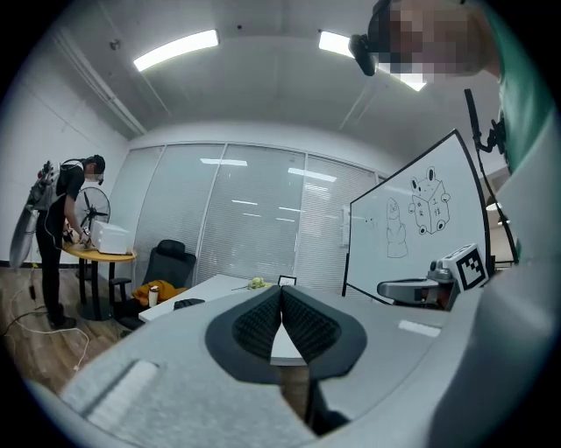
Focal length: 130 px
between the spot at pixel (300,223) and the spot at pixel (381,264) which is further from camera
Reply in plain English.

The spot at pixel (300,223) is more distant.

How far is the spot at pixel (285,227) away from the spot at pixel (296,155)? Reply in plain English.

Close to 1.00 metres.

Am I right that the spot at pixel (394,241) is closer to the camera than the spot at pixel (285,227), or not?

yes

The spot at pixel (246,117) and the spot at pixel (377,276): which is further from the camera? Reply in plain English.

The spot at pixel (246,117) sits farther back.

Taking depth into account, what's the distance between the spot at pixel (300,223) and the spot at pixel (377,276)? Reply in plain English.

It comes to 0.93 metres.

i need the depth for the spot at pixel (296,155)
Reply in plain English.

Its depth is about 1.66 metres.

